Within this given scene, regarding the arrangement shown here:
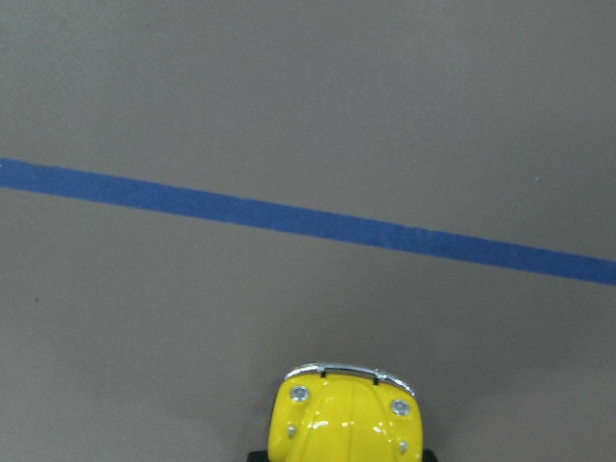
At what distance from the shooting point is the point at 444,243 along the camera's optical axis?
0.176 meters

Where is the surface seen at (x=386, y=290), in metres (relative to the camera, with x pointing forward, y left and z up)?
(0.171, -0.030, -0.022)

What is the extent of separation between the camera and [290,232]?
0.549 feet

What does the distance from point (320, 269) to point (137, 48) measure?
10.6cm

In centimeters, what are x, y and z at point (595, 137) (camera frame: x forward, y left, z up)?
(19.0, -12.3, 4.1)

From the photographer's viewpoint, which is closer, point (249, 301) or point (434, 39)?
point (249, 301)

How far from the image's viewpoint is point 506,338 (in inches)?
6.95

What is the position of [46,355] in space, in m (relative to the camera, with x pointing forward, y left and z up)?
(0.152, 0.089, -0.042)

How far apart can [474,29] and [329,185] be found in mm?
92

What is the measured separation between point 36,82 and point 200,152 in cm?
6.3

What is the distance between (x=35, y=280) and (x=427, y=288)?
0.142m

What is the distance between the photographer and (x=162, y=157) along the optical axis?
163mm

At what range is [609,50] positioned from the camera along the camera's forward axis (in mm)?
195

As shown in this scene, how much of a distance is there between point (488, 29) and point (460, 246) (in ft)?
0.305

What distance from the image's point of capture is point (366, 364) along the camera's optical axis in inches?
6.59

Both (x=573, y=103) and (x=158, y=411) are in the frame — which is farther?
(x=573, y=103)

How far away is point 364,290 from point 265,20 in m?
0.111

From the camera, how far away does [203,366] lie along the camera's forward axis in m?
0.159

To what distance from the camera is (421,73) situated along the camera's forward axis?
7.13 inches

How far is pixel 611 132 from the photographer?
0.629ft

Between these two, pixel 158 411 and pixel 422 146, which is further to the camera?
pixel 422 146
